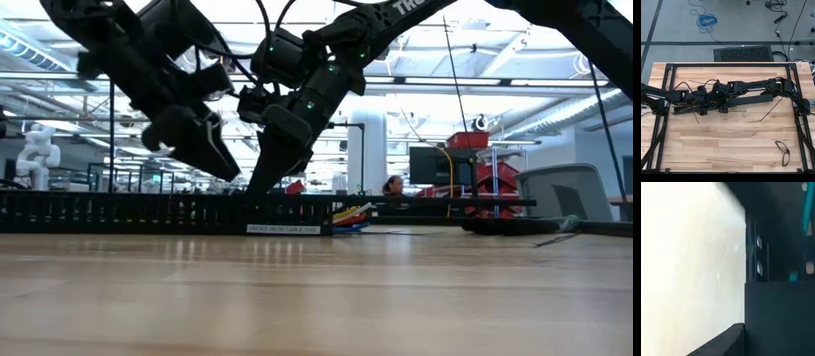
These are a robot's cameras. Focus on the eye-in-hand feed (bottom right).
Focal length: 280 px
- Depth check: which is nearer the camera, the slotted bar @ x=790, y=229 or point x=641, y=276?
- the slotted bar @ x=790, y=229
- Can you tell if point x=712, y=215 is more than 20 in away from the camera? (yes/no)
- no
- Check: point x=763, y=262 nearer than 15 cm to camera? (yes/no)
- yes
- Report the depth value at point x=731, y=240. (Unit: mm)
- about 170 mm
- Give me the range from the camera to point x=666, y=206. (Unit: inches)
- about 7 in
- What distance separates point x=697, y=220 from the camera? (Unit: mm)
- about 179 mm
